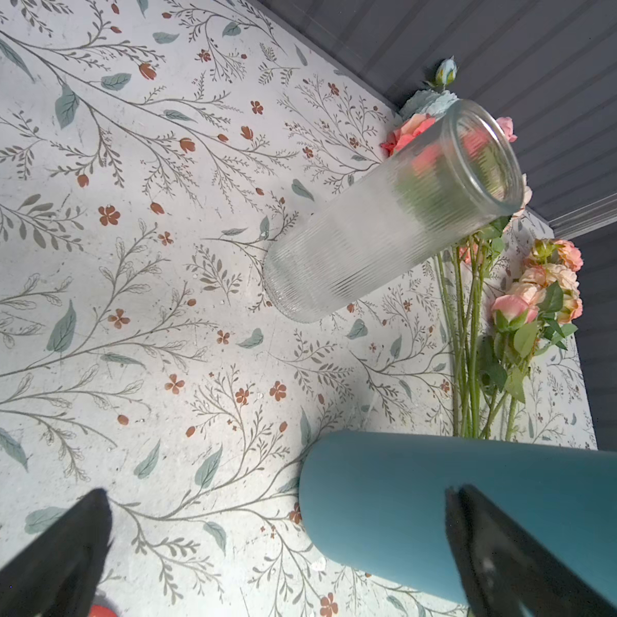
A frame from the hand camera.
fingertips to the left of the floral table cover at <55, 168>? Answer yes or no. No.
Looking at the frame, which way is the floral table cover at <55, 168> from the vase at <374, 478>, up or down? up
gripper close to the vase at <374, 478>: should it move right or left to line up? right
